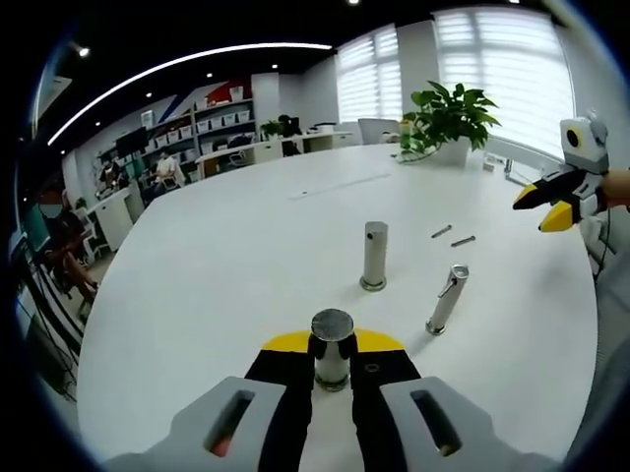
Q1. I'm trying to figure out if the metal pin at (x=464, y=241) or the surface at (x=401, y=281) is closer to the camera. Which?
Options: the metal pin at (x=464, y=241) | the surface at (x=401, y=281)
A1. the surface at (x=401, y=281)

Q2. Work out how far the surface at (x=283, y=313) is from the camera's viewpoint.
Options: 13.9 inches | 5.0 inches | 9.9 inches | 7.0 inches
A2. 7.0 inches

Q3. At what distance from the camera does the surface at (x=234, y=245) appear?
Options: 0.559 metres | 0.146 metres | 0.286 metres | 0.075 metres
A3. 0.286 metres

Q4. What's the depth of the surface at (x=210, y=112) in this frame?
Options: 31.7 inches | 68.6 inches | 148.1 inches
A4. 148.1 inches

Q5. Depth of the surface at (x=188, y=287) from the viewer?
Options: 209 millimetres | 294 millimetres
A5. 209 millimetres

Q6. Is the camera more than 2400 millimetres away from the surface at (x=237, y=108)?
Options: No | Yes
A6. Yes

